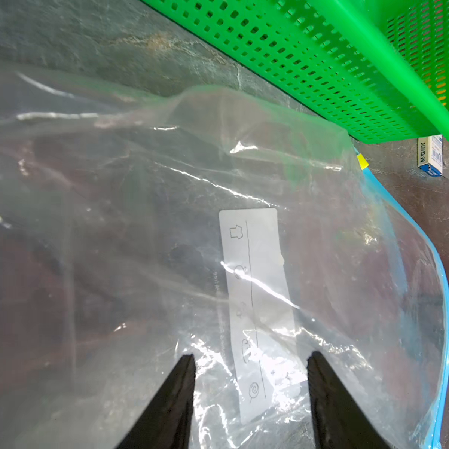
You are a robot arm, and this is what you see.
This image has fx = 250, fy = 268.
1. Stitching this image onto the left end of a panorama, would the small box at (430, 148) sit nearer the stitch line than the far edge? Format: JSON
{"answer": "yes"}
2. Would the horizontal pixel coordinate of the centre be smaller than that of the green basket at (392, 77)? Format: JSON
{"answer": "yes"}
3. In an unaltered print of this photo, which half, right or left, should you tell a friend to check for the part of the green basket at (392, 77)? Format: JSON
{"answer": "right"}
